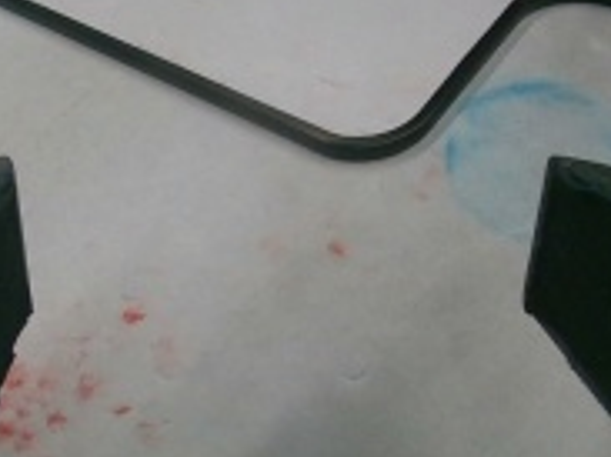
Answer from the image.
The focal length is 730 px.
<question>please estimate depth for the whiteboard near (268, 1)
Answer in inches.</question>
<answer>8.1 in.</answer>
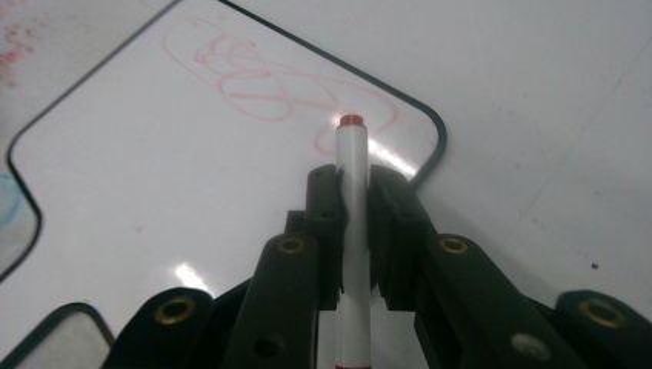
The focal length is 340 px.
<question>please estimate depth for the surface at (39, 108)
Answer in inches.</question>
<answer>8.4 in.</answer>
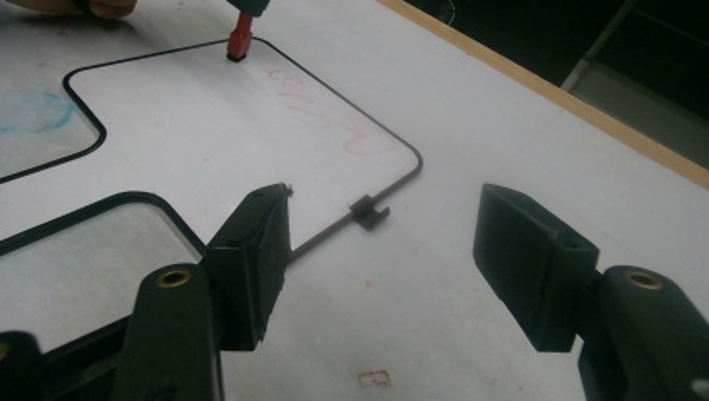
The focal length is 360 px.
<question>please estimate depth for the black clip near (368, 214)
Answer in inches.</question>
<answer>8.5 in.</answer>
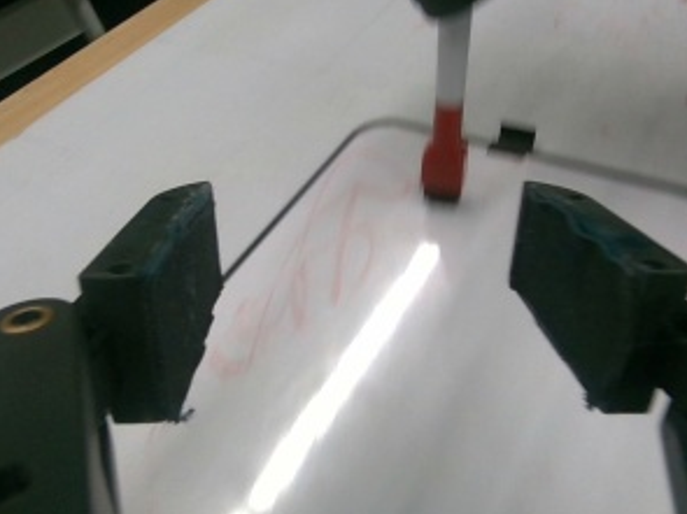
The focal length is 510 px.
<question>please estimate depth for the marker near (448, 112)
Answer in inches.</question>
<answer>7.2 in.</answer>
